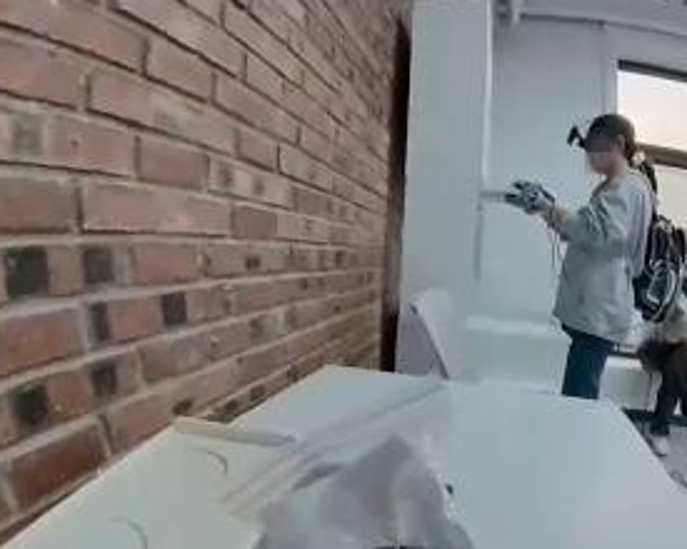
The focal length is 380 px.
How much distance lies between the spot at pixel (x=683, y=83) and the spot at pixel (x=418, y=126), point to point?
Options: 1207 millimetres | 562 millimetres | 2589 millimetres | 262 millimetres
2589 millimetres
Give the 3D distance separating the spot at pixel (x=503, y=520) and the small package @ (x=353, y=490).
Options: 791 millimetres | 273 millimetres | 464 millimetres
273 millimetres
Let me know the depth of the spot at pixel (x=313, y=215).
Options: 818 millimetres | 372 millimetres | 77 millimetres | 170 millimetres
818 millimetres
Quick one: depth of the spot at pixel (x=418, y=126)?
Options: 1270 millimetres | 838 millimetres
1270 millimetres
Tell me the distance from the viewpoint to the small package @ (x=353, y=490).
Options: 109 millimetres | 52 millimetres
109 millimetres
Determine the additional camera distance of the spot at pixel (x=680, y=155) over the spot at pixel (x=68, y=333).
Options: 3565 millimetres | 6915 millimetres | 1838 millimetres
1838 millimetres
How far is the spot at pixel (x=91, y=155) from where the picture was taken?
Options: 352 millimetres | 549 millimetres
352 millimetres
